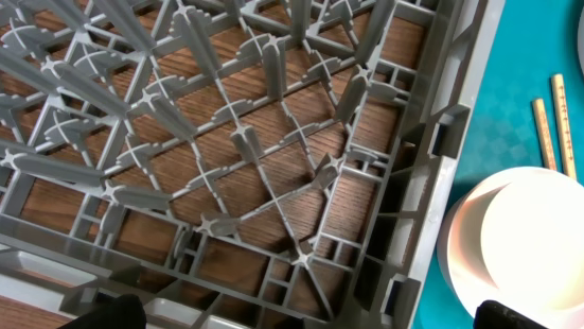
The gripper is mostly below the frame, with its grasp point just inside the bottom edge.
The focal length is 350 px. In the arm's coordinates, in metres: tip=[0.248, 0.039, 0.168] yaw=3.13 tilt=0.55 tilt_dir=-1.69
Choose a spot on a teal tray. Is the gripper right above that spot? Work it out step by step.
Teal tray: at (534, 53)
Where the gripper would land: (293, 258)
Error right in the picture ~ 0.203 m
Error up in the picture ~ 0.172 m
Picture right, in the arm's axes = (cos(yaw), sin(yaw)) = (cos(3.13), sin(3.13)) = (-1.000, 0.012)
Picture up, in the arm's axes = (-sin(yaw), cos(yaw)) = (-0.012, -1.000)
Move = error right * picture right + error up * picture up = 0.203 * (-1.000, 0.012) + 0.172 * (-0.012, -1.000) = (-0.205, -0.170) m
New position = tip + move = (0.248, 0.039) + (-0.205, -0.170) = (0.043, -0.131) m
Distance to move = sqrt((-0.205)**2 + (-0.170)**2) = 0.266 m
Lined up (within 0.02 m)? 0.266 >= 0.02, so no
